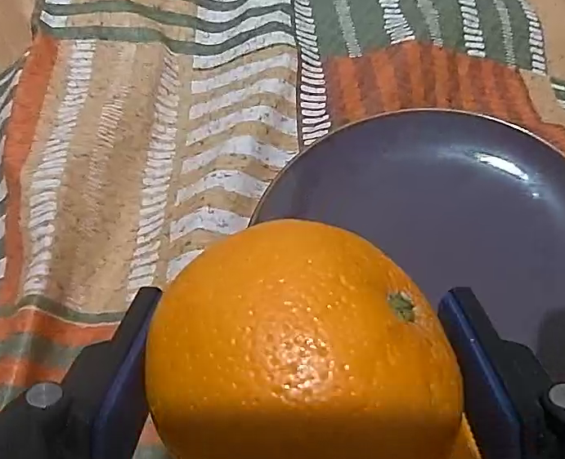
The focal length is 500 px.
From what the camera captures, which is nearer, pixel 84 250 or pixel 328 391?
pixel 328 391

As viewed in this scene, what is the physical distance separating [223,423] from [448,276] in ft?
0.575

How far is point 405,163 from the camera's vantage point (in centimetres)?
25.7

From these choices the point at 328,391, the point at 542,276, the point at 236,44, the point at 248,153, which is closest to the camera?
the point at 328,391

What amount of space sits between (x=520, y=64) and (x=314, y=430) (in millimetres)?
373

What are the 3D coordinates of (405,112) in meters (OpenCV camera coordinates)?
(0.068, -0.064, 0.266)

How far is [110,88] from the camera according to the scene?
0.287 m

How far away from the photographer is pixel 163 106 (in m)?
0.302

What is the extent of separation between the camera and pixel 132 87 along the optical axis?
289mm

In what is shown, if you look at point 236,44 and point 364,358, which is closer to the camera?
point 364,358

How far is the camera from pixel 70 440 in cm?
7.1

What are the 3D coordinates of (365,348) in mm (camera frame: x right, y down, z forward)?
(13, 20, 81)

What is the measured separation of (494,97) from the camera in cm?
33.5

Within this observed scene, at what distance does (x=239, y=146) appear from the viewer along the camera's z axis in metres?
0.266

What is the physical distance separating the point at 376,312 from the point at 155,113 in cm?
24.5

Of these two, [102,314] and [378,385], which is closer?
[378,385]

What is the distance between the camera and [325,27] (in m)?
0.348

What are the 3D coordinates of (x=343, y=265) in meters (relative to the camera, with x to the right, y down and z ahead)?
(0.011, 0.007, 0.091)

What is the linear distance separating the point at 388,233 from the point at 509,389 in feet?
0.534

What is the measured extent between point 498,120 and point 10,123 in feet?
0.923

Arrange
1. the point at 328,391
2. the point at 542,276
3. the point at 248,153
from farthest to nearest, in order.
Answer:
the point at 248,153
the point at 542,276
the point at 328,391

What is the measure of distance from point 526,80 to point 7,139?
0.369 metres

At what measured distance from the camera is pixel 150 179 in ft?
0.908
